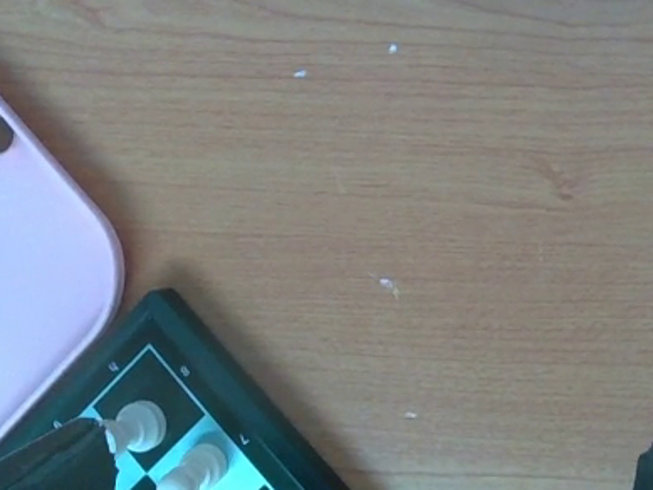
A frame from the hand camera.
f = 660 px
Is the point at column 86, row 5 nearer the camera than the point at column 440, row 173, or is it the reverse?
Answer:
point at column 440, row 173
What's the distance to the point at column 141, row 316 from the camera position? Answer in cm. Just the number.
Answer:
24.3
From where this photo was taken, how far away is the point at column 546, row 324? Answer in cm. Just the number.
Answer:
22.0
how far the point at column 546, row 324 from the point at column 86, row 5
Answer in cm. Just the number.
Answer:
21.8
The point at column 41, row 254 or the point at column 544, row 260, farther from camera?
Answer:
point at column 41, row 254
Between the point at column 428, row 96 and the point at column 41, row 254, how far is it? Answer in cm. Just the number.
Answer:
16.5
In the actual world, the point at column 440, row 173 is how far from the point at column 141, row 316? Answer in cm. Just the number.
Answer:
11.9
